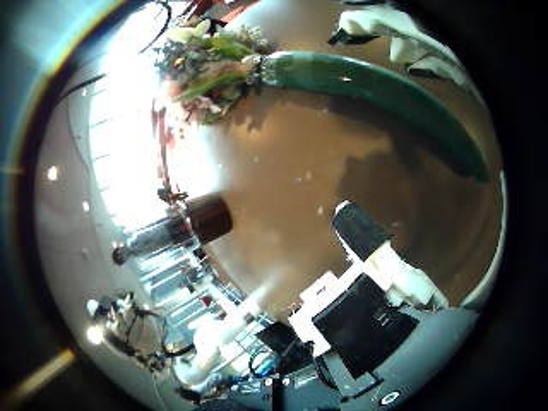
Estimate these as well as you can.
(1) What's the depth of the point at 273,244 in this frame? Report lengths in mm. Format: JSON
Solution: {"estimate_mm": 234}
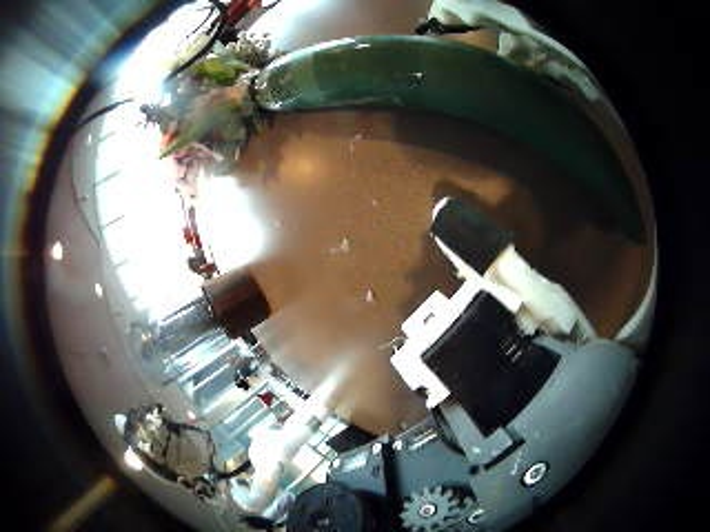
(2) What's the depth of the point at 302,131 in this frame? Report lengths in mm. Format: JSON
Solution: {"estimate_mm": 106}
